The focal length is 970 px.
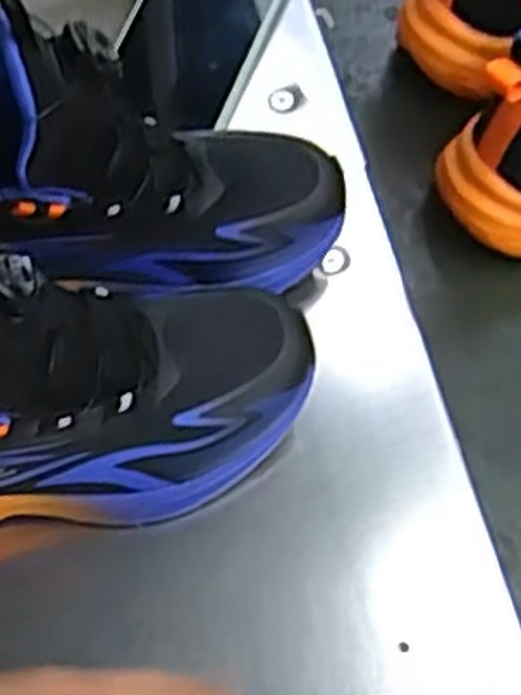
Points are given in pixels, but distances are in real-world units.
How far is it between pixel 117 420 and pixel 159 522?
0.225 ft

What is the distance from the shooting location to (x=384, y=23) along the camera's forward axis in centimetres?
62.4

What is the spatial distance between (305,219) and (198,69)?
14.0 centimetres

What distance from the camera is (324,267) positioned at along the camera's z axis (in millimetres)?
511

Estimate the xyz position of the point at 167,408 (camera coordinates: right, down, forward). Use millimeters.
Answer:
(-39, 26, 408)

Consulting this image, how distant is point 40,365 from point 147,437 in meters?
0.070

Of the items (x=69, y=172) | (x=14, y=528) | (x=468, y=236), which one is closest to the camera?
(x=69, y=172)

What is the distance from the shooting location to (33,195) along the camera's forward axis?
0.394 meters

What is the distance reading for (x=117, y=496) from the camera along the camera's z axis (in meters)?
0.419

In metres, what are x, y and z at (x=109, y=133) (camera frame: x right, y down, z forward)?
(-0.063, -0.087, 0.412)

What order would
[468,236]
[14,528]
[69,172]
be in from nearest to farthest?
1. [69,172]
2. [14,528]
3. [468,236]

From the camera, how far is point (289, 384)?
0.433 m

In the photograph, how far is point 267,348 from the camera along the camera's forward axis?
433 mm

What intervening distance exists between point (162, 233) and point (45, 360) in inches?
4.33

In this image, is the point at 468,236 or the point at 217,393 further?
the point at 468,236

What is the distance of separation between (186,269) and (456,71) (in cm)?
21.8

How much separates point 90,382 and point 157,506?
0.080m

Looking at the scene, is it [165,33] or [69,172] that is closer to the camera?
[69,172]

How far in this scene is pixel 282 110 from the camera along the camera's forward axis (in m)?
0.573

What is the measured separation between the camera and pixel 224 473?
17.09 inches

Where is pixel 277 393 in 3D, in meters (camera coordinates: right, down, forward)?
(0.007, 0.021, 0.429)

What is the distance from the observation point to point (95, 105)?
0.400 meters

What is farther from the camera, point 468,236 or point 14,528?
point 468,236
